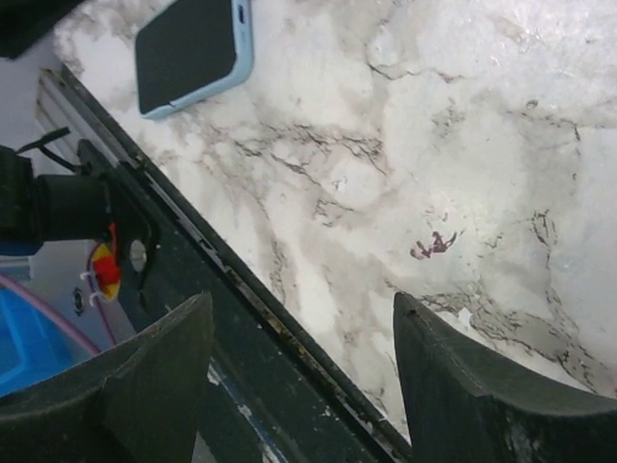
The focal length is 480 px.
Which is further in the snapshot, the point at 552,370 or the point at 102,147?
the point at 102,147

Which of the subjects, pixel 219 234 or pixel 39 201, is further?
pixel 39 201

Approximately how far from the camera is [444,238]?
8.29 inches

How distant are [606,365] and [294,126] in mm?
195

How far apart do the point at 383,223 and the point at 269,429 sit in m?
0.165

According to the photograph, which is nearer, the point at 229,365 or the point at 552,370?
the point at 552,370

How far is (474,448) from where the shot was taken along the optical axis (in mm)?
68

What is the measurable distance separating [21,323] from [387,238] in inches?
22.17

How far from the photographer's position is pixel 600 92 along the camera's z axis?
0.163 m

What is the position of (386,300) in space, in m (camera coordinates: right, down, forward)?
(0.039, 0.034, 0.236)

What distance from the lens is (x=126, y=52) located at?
0.445 m

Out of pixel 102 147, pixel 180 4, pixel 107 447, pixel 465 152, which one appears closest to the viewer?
pixel 107 447

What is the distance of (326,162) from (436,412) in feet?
0.615

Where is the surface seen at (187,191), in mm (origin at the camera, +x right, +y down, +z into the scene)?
(-94, -31, 376)

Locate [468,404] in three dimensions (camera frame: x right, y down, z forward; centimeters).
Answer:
(2.4, 2.6, 7.0)

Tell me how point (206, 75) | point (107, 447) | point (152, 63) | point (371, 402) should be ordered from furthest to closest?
point (152, 63), point (206, 75), point (371, 402), point (107, 447)

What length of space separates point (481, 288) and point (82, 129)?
49.7 cm

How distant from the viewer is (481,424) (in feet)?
0.211

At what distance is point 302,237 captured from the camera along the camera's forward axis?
279 millimetres

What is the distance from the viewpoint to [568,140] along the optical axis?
0.171 metres

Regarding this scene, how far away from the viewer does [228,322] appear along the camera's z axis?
1.124 ft

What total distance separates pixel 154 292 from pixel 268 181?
0.185m

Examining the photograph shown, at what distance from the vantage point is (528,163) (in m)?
0.182
